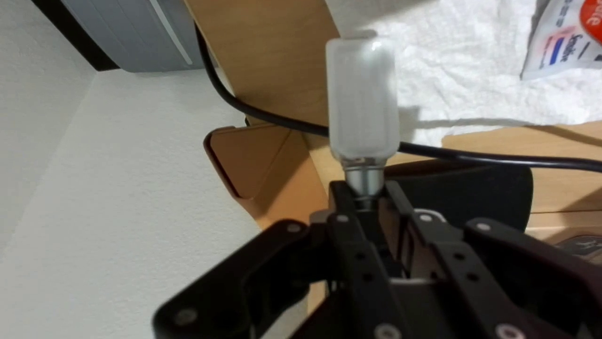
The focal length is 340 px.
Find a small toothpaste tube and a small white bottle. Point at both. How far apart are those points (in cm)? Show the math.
Small toothpaste tube: at (571, 37), depth ≈ 17.1 cm
Small white bottle: at (363, 99), depth ≈ 15.1 cm
Gap in the image plane ≈ 11.2 cm
Depth gap = 17.1 - 15.1 = 2.0 cm
Distance = √(gap in the image plane² + depth gap²) = √(11.2² + 2.0²) = 11.4 cm
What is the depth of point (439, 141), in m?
0.248
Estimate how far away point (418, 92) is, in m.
0.213
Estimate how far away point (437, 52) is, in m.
0.188
